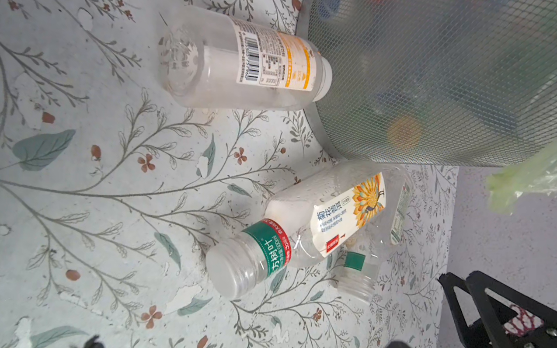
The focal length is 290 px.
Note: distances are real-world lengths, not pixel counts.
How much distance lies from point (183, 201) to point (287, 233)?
8.5 centimetres

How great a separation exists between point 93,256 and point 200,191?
0.086 metres

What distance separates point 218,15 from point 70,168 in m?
0.126

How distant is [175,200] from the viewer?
214 mm

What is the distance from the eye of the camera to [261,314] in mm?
279

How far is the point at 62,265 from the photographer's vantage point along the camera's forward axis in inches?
6.28

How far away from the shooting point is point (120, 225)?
0.185 meters

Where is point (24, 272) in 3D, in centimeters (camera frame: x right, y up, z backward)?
(-14.0, -5.1, -14.6)

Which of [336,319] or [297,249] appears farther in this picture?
[336,319]

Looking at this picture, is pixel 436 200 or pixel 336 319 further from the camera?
pixel 436 200

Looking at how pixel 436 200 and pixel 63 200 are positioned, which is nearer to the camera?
pixel 63 200

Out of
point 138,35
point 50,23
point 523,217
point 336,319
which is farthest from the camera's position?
point 523,217

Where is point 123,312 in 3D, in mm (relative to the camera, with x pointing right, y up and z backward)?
(-105, -87, -185)

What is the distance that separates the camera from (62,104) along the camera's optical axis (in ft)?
0.533

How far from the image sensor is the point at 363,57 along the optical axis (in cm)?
27.2

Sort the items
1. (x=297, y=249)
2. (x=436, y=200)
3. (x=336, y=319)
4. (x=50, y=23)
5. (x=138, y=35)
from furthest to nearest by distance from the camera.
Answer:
(x=436, y=200)
(x=336, y=319)
(x=297, y=249)
(x=138, y=35)
(x=50, y=23)

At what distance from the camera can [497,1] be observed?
213 mm

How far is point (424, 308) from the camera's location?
2.057 ft

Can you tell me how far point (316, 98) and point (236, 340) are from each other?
8.70 inches

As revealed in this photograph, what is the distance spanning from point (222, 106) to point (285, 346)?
24.0cm

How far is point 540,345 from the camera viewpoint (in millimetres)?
254

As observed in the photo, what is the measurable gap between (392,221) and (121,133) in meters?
0.303

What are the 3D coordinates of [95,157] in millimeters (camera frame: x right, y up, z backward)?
(-115, 10, -174)
